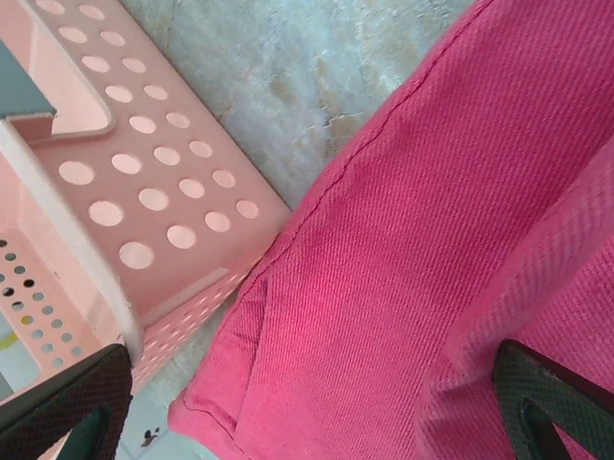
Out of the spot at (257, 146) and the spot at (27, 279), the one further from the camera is the spot at (27, 279).
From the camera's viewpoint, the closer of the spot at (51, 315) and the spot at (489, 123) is the spot at (489, 123).
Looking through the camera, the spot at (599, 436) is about 61 millimetres away.
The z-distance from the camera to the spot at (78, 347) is 316 millimetres.
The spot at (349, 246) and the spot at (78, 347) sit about 291 millimetres from each other.
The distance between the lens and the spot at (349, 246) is 137 millimetres.
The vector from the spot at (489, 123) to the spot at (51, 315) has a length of 361 millimetres.
